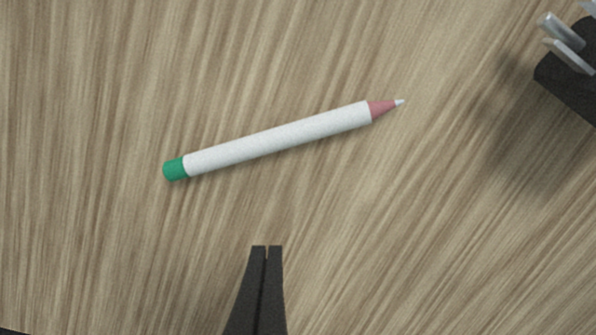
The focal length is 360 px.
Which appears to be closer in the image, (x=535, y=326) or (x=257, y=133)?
(x=257, y=133)

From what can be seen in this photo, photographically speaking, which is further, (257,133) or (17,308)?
(17,308)

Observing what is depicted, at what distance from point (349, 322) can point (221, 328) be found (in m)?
0.065

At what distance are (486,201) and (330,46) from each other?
92mm

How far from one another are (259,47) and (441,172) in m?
0.087

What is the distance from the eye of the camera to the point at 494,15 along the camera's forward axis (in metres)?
0.122

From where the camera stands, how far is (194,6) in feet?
0.397

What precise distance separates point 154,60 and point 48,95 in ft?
0.141

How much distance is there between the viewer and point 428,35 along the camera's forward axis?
0.125m

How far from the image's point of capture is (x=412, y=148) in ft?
0.467

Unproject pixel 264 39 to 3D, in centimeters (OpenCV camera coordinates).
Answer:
(-1.2, -4.4, 12.5)

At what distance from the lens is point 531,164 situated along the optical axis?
14.5 cm

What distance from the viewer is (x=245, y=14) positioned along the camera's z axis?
12.2 centimetres

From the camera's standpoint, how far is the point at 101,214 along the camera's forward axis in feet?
0.511

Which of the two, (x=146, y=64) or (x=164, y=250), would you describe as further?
(x=164, y=250)

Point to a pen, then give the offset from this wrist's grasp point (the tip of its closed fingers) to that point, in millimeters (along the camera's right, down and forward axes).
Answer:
(277, 139), offset (3, -43, -1)

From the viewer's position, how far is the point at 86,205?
0.154 meters

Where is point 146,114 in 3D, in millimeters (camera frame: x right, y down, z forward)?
(-57, -20, 137)
